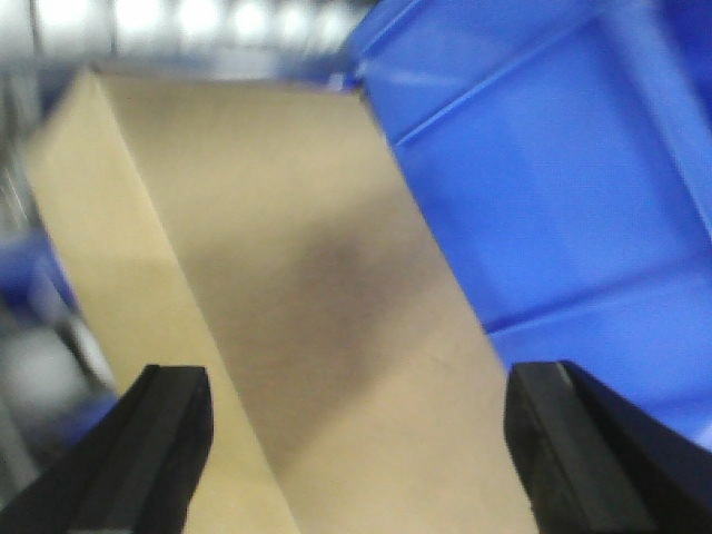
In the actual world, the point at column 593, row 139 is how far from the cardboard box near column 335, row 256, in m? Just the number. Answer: 0.135
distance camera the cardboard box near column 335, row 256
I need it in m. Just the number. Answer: 0.277
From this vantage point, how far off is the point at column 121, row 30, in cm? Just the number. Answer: 29.2
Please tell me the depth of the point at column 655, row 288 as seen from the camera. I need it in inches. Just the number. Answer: 10.0
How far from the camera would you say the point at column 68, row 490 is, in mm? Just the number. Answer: 74
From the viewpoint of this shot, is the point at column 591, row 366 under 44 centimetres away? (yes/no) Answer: yes
